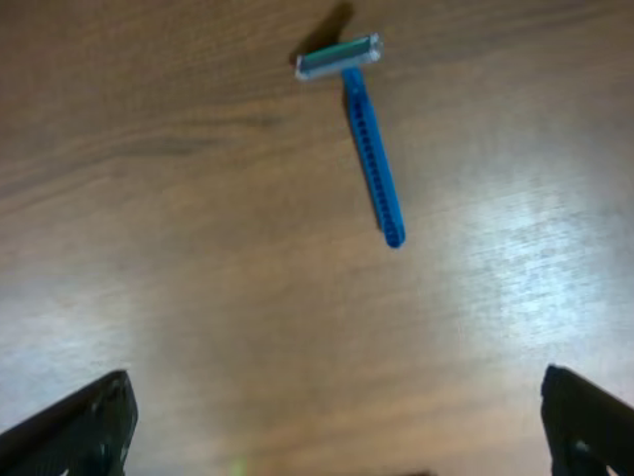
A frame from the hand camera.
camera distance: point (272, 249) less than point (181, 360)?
yes
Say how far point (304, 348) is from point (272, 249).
0.080 m
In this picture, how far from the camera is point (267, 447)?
0.352 m
